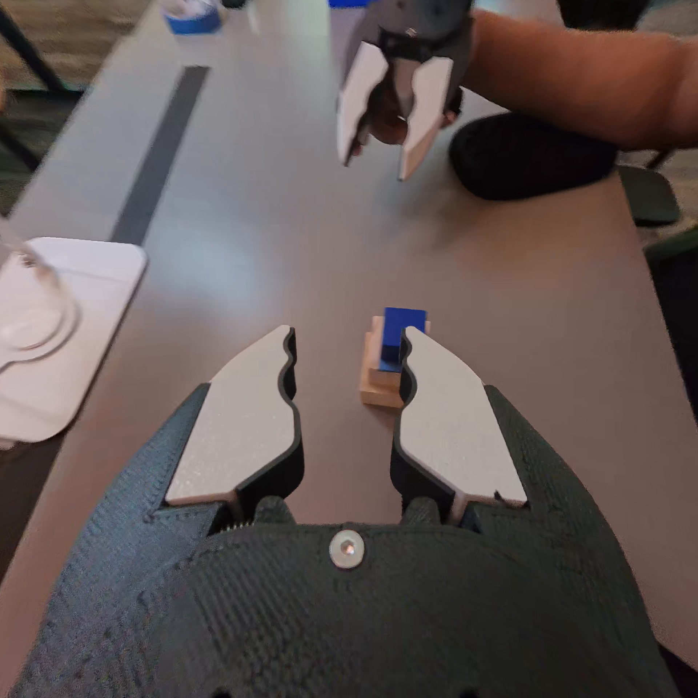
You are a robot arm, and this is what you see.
Range to the surface at (566, 386) (centimeters)? No need to be exact. Write numbers in words.
Twenty-seven centimetres.
How far from the camera would you say the surface at (457, 460) is (centimeters)? No need to be exact. Write numbers in words.
Seven centimetres.
distance from camera to the surface at (650, 294) (centimeters)? No need to be exact. Write numbers in words.
Twenty-nine centimetres.
How far away does the surface at (332, 282) sit from the point where this was shot (centimeters)? No need to be exact. Write numbers in words.
Thirty-two centimetres.
Compare the depth of the surface at (58, 640) and the surface at (17, 528); which is closer to the camera?
The surface at (58, 640).
Q: distance between the surface at (566, 386) and the surface at (650, 294) (centimeters)? No need to be exact. Write numbers in words.
Fourteen centimetres.
What's the range from the camera to the surface at (282, 229) (centimeters)? No need to be exact. Write numbers in words.
Thirty-five centimetres.
